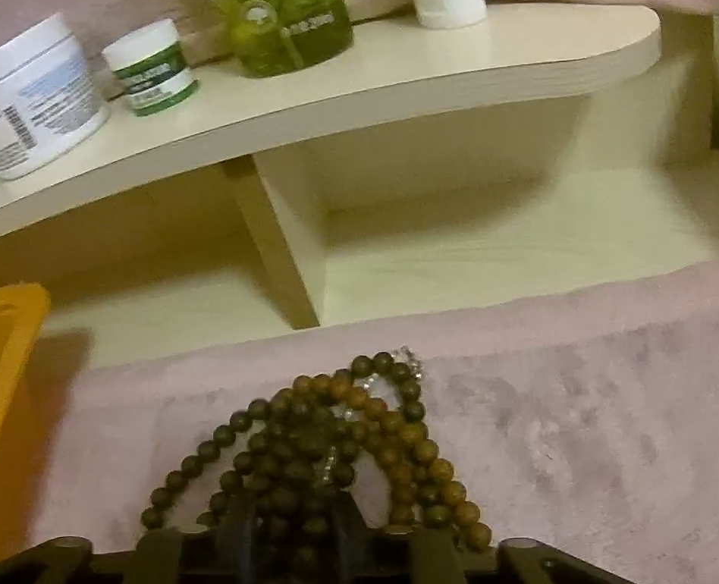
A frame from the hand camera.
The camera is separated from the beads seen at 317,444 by 17.6 centimetres.
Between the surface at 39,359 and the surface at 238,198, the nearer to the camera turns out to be the surface at 238,198.
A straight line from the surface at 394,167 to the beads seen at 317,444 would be 16.3 centimetres long.
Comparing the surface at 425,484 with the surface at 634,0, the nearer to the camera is the surface at 425,484.
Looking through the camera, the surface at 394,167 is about 28.9 centimetres away.
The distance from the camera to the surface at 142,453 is 20.4 centimetres.
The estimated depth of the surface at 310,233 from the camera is 25.3 centimetres.
